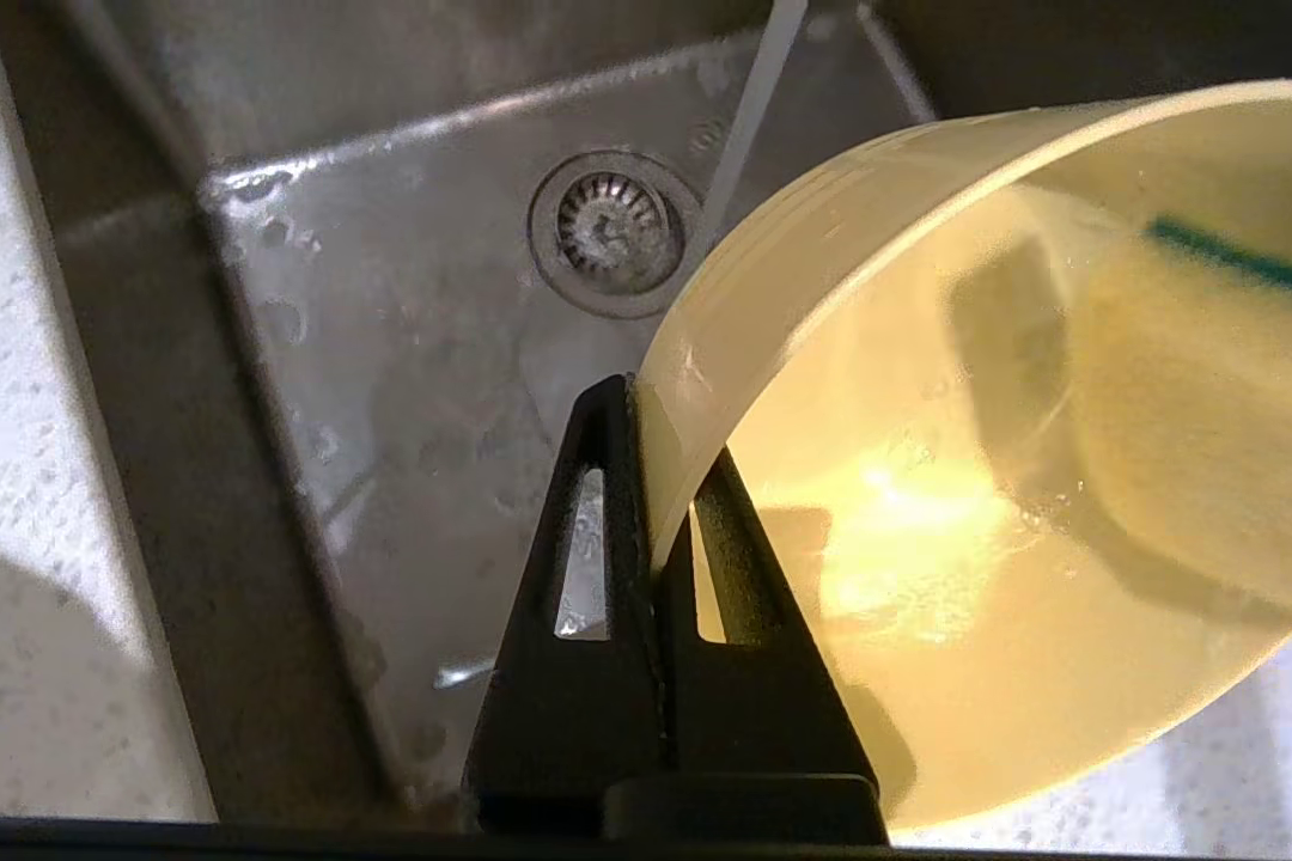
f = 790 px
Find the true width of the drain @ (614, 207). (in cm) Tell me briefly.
Measured across, the drain @ (614, 207) comes to 10.2 cm.

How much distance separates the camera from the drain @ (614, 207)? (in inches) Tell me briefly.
From the lens, the drain @ (614, 207) is about 19.6 in away.

